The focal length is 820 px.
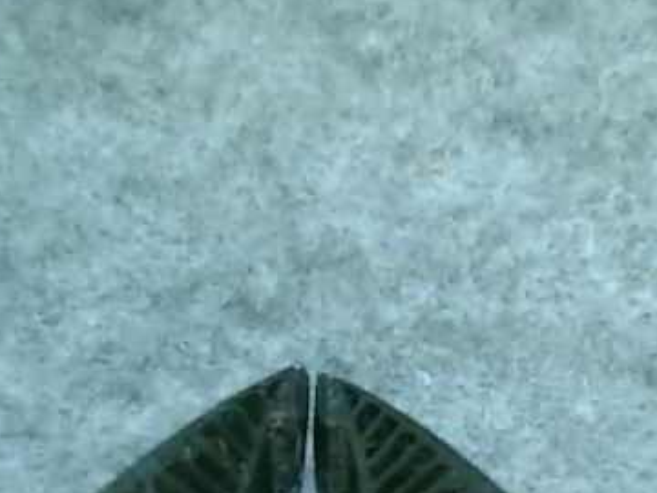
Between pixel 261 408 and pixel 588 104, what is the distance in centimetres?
7.7

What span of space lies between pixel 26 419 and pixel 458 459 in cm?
7.2

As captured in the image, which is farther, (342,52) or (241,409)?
(342,52)

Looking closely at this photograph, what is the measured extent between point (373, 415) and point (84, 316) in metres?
0.053

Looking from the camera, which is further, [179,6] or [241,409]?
[179,6]

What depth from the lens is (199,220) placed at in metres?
0.139

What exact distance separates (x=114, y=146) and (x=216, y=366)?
0.134 feet

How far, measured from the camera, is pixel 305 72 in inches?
5.60

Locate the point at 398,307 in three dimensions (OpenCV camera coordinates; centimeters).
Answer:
(1.2, 1.0, 13.7)

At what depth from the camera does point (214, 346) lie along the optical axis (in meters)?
0.137

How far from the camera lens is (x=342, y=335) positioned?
0.137 m

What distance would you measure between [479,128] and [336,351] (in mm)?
45

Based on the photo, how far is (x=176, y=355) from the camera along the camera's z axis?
0.448 feet

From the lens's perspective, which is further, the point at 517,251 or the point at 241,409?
the point at 517,251

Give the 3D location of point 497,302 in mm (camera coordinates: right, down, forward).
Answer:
(28, 9, 137)

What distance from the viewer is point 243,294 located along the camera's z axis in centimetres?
13.8

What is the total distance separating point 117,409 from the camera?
135 mm

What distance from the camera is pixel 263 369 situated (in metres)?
0.136

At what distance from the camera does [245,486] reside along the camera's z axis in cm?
9.9

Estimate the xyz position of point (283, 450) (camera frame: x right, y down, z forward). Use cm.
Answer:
(-0.6, 2.7, 11.0)

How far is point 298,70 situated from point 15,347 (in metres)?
0.066
